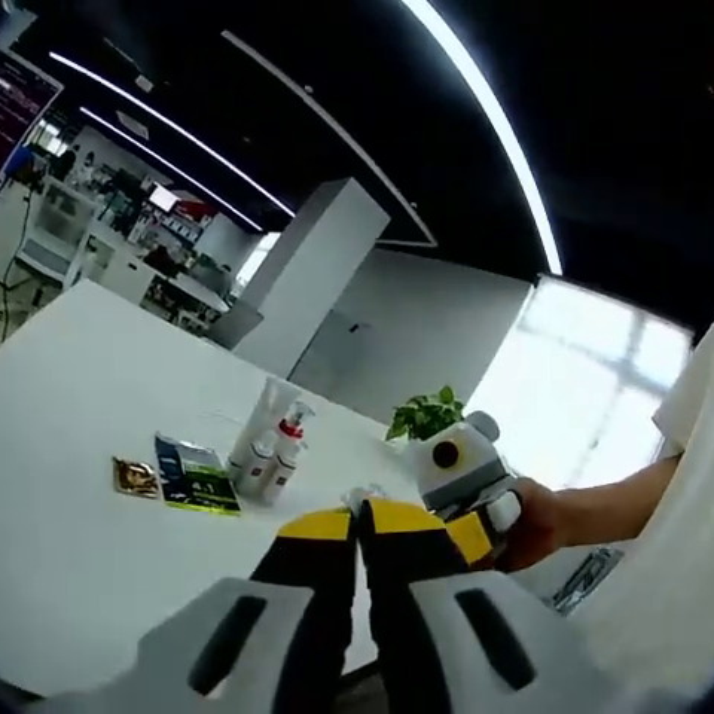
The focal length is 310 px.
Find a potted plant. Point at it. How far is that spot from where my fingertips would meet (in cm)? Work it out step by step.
Where the fingertips would meet: at (350, 478), depth ≈ 12.4 cm
Potted plant: at (427, 414), depth ≈ 120.5 cm
Ahead = object depth - fingertip depth = 120.5 - 12.4 = 108.1 cm
Right of the fingertips ≈ 28.4 cm
Down from the fingertips ≈ 17.4 cm
Straight-line distance = sqrt(ahead^2 + right^2 + down^2) = sqrt(108.1^2 + 28.4^2 + 17.4^2) = 113.1 cm
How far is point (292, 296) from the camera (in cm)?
297.8
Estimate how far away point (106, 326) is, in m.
0.60
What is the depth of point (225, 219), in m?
4.86
